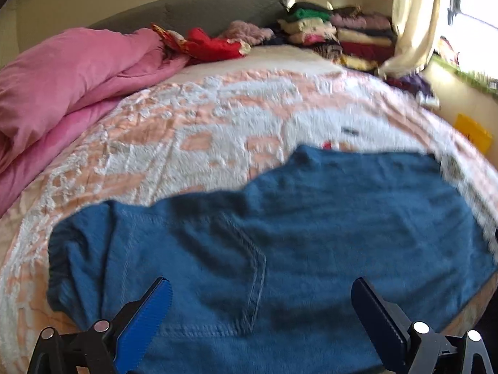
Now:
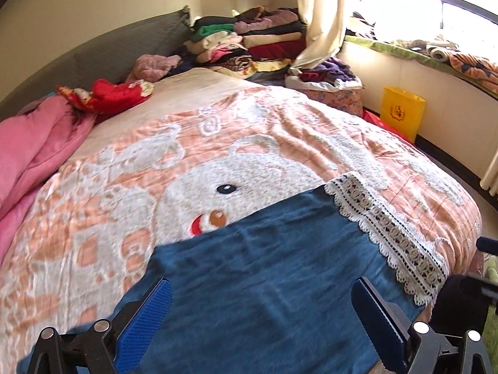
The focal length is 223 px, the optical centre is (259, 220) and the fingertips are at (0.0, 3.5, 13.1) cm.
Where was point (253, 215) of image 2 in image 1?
[383, 152]
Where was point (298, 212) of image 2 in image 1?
[417, 163]
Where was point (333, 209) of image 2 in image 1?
[437, 171]
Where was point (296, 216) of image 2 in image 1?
[416, 165]
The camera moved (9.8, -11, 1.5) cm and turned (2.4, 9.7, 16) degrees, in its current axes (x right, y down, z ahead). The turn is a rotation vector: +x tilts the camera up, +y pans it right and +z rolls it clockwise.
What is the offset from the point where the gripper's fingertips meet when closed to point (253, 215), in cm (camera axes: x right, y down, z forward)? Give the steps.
Same point in image 1: (383, 152)
Lens distortion: too large to triangulate
Depth by eye ≈ 26.6 cm
Right of the camera = (x − centre x) × depth ÷ focal length = (253 − 259) × 26.6 ÷ 223 = -0.7 cm
Down from the camera = (y − centre y) × depth ÷ focal length = (215 − 220) × 26.6 ÷ 223 = -0.6 cm
From the fingertips = (right, down, depth) − fingertips = (-0.7, -0.6, 26.6) − (0.0, 3.5, 13.1) = (-0.7, -4.1, 13.5) cm
Would the fingertips close on that exact spot? no
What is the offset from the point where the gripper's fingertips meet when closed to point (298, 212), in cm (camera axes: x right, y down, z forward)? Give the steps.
Same point in image 1: (417, 163)
Lens distortion: too large to triangulate
Depth by eye ≈ 26.4 cm
Right of the camera = (x − centre x) × depth ÷ focal length = (298 − 259) × 26.4 ÷ 223 = 4.6 cm
Down from the camera = (y − centre y) × depth ÷ focal length = (212 − 220) × 26.4 ÷ 223 = -0.9 cm
From the fingertips = (right, down, depth) − fingertips = (4.6, -0.9, 26.4) − (0.0, 3.5, 13.1) = (4.6, -4.4, 13.3) cm
Would the fingertips close on that exact spot? no
